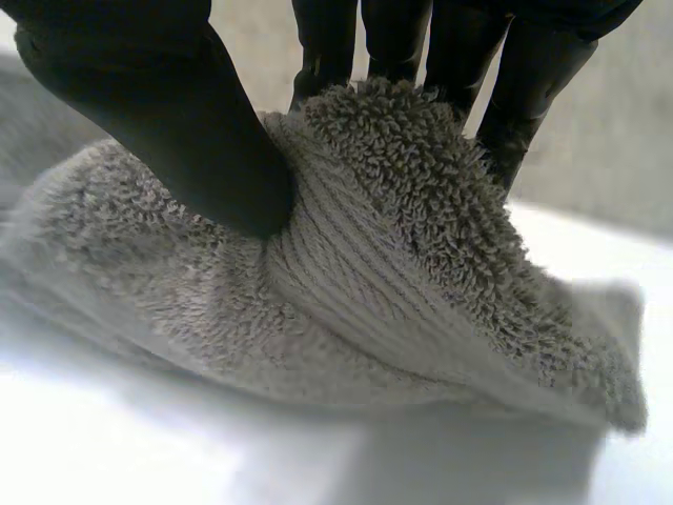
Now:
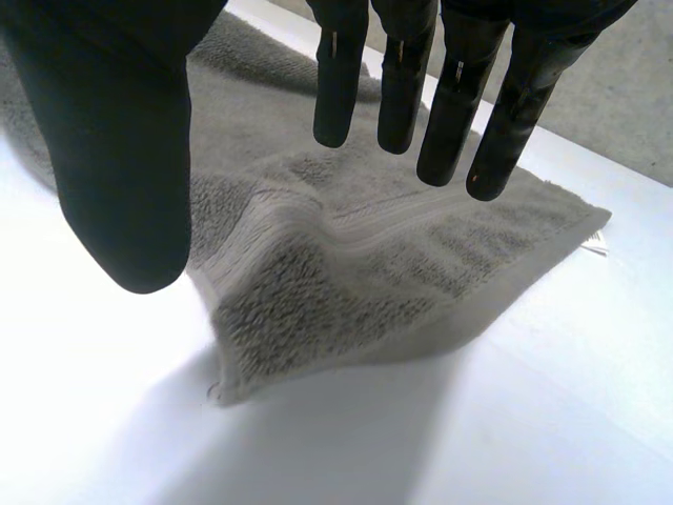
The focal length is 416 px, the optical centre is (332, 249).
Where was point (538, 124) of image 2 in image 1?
[537, 193]
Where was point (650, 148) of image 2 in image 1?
[671, 199]
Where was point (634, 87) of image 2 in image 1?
[634, 139]
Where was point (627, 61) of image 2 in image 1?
[618, 114]
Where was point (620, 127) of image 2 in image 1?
[631, 182]
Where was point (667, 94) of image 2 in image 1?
out of view
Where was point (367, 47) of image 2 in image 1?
hidden
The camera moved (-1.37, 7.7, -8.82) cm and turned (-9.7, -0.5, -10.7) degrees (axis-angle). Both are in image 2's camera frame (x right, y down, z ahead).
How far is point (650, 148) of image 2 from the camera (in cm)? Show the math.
Match in image 1: (671, 199)
Lens distortion: small
With the camera's turn undone = (671, 199) rotated by (9.7, 0.5, 10.7) degrees = (695, 192)
Disparity in x = 695 - 650 = 45 px
Pixels from centre = 695 - 332 = 363 px
Depth = (focal length * move right - pixels from centre * move ahead) / disparity = (416 * (-1.37) - 363 * (-8.82)) / 45 = (-569.92 - (-3201.66)) / 45 = 2631.74 / 45 = 58.5 cm
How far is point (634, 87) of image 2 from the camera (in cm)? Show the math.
Match in image 1: (634, 139)
Lens distortion: small
With the camera's turn undone = (634, 139) rotated by (9.7, 0.5, 10.7) degrees = (678, 122)
Disparity in x = 678 - 634 = 44 px
Pixels from centre = 678 - 332 = 346 px
Depth = (focal length * move right - pixels from centre * move ahead) / disparity = (416 * (-1.37) - 346 * (-8.82)) / 44 = (-569.92 - (-3051.72)) / 44 = 2481.8 / 44 = 56.4 cm
